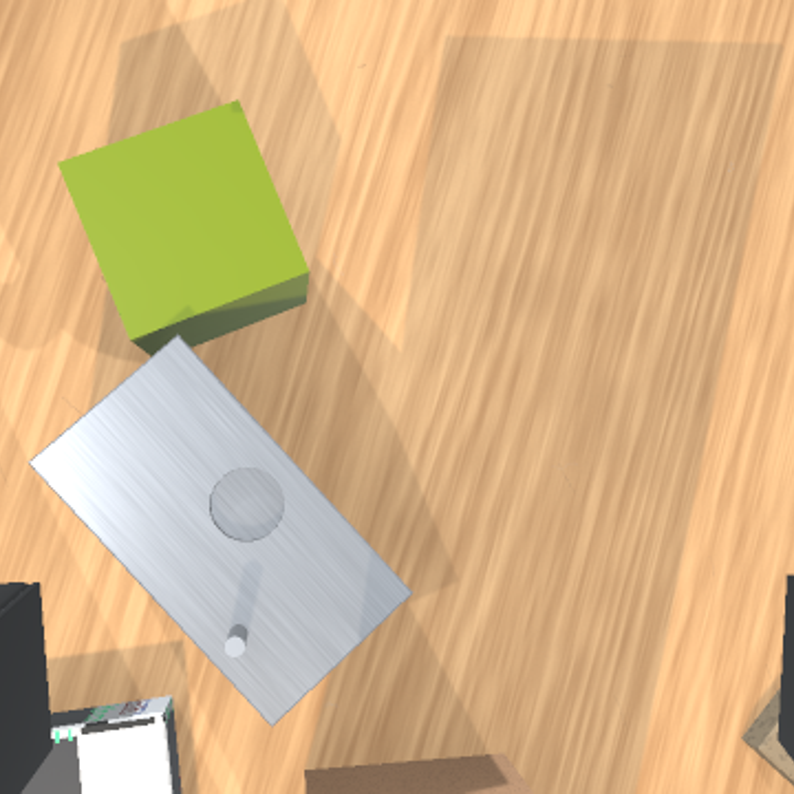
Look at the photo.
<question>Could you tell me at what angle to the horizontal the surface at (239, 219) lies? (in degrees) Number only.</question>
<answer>0</answer>
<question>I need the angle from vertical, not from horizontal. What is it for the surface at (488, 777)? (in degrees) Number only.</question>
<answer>0</answer>
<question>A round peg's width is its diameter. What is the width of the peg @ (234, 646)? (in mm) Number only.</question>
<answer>5</answer>
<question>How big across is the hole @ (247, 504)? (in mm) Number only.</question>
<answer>19</answer>
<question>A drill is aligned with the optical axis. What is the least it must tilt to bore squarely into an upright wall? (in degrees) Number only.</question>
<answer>82</answer>
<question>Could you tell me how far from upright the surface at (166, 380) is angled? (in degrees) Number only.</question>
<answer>90</answer>
